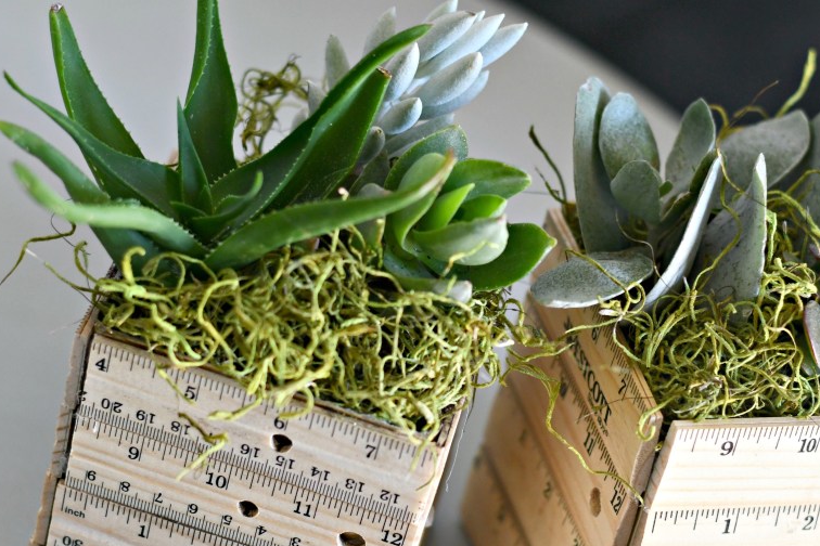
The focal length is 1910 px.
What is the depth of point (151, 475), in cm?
56.4
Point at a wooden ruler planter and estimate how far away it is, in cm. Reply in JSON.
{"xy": [227, 527], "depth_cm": 57.0}
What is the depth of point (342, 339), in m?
0.54
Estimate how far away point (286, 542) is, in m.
0.57
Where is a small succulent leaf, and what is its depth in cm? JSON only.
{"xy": [315, 221], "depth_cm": 51.1}
